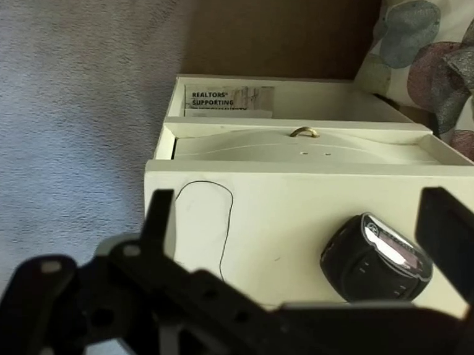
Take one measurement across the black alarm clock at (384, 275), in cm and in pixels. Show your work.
Physical size ≈ 12.4 cm
Endpoints: (331, 237), (415, 297)
Apparent size = √((415 - 331)² + (297 - 237)²) = 103 px
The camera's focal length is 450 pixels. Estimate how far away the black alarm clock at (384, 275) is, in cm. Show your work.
Distance from the camera = focal length × physical size / apparent size = 450 × 12.4 / 103 = 54.2 cm
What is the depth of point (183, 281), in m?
0.10
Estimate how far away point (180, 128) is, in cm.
75.3
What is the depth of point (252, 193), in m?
0.57
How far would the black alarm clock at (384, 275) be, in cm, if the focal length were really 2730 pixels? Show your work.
Distance from the camera = focal length × physical size / apparent size = 2730 × 12.4 / 103 = 328.7 cm
